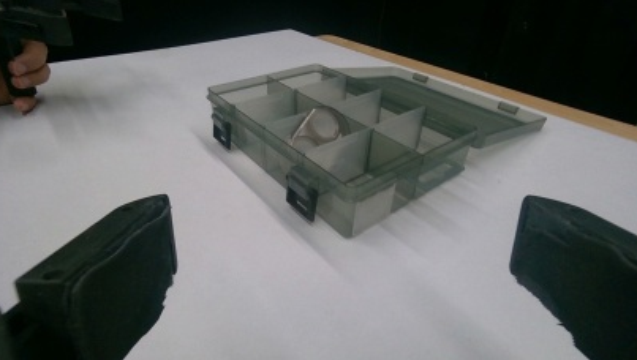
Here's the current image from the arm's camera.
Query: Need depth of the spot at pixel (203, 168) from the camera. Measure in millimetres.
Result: 282 millimetres
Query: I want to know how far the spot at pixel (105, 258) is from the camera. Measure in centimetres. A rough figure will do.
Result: 6 centimetres
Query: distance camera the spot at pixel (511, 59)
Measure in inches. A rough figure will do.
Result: 56 inches
